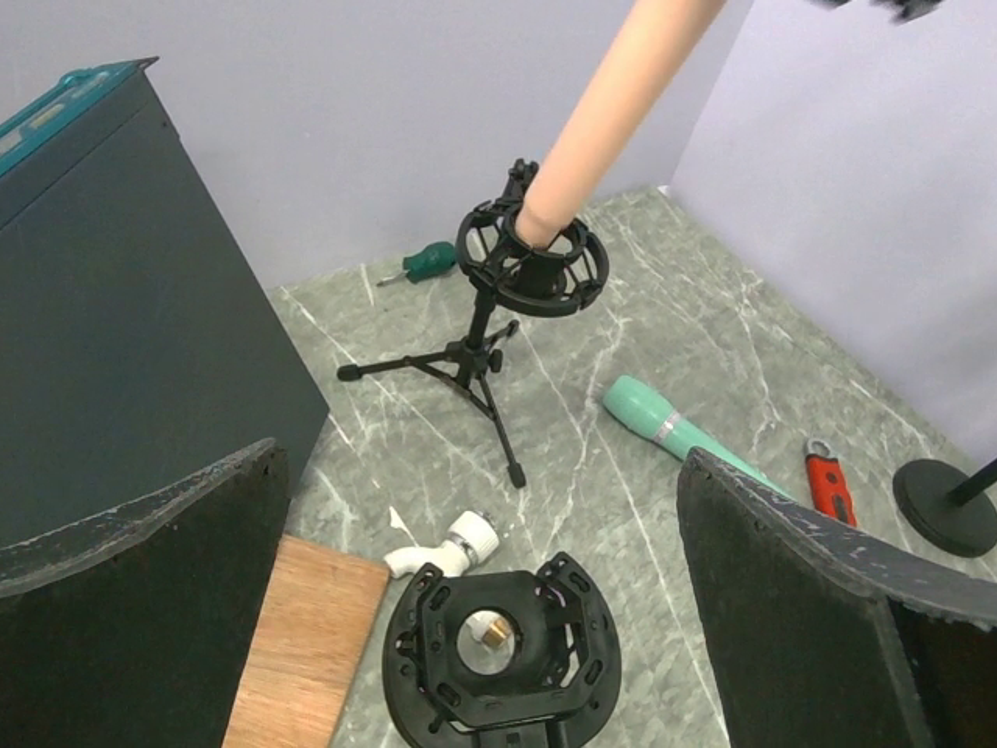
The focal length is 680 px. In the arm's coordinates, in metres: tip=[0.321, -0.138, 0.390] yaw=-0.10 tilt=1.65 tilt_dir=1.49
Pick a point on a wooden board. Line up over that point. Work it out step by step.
Wooden board: at (324, 585)
Where the gripper would land: (402, 710)
Offset right in the image ≈ -0.055 m
Offset up in the image ≈ 0.135 m
Image right, in the arm's axes = (cos(yaw), sin(yaw)) = (cos(-0.10), sin(-0.10)) = (0.995, -0.100)
Image up, in the arm's axes = (-sin(yaw), cos(yaw)) = (0.100, 0.995)
Move = offset right × image right + offset up × image up = -0.055 × (0.995, -0.100) + 0.135 × (0.100, 0.995) = (-0.041, 0.140) m
New position = tip + move = (0.321, -0.138) + (-0.041, 0.140) = (0.280, 0.002) m
Distance to move = √((-0.041)² + 0.140²) = 0.146 m
Lined up to begin with (within 0.02 m)? 0.146 ≥ 0.02, so no
